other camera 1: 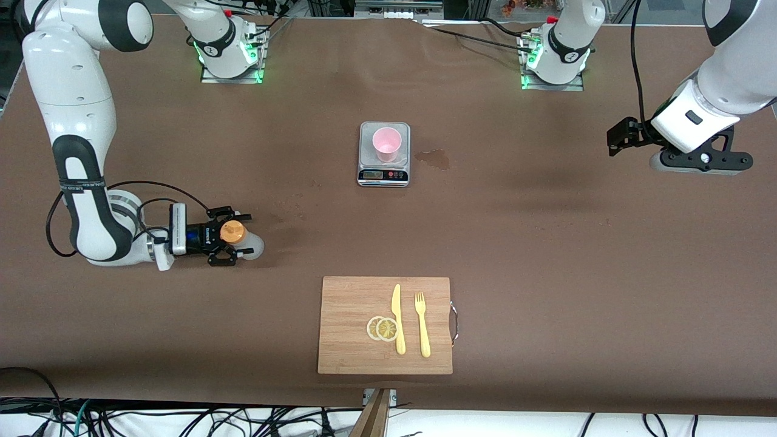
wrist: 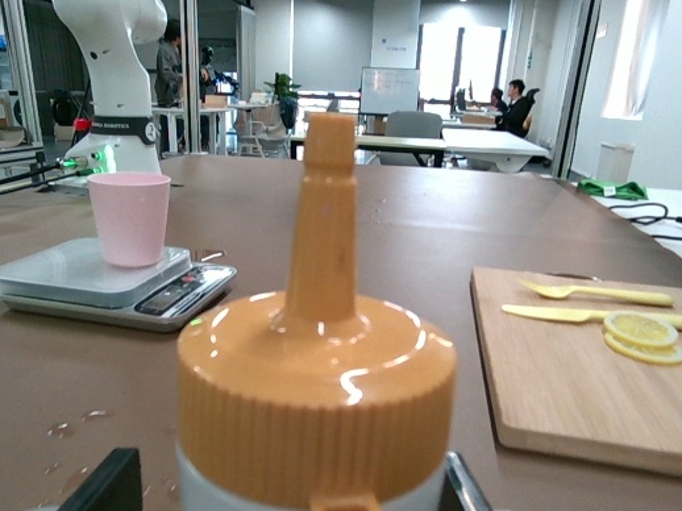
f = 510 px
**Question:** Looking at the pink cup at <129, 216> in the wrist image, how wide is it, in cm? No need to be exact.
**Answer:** 6 cm.

